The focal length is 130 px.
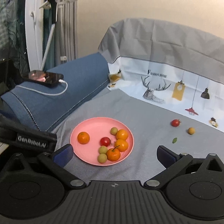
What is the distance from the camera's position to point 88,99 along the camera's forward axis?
595 millimetres

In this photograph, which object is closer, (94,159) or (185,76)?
(94,159)

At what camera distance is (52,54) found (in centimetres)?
83.0

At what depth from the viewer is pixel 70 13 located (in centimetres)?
80.8

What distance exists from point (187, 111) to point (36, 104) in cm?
64.7

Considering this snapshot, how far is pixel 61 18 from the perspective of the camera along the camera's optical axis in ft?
2.163

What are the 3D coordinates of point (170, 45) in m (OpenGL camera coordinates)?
(0.324, 0.373, -0.602)

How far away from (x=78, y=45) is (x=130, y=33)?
598 millimetres

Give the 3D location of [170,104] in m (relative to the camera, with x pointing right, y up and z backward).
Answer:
(0.300, 0.038, -0.613)

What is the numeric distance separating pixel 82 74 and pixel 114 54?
0.287 meters

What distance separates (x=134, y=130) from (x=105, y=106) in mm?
171

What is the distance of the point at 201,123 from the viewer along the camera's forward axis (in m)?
0.509

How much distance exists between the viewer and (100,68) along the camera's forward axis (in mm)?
645

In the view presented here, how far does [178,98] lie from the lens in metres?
0.647

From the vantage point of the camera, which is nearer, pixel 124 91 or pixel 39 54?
pixel 124 91

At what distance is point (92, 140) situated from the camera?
1.338ft

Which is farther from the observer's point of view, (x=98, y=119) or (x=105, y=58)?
(x=105, y=58)
